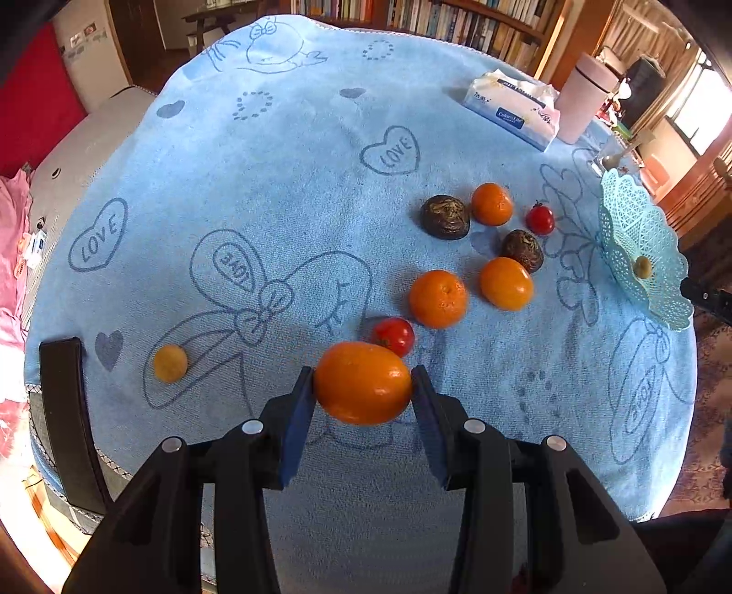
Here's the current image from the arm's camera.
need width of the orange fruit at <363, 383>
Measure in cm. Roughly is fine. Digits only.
4

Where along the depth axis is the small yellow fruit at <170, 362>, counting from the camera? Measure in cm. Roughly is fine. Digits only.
15

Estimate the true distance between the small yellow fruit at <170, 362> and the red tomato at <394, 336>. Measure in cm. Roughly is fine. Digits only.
15

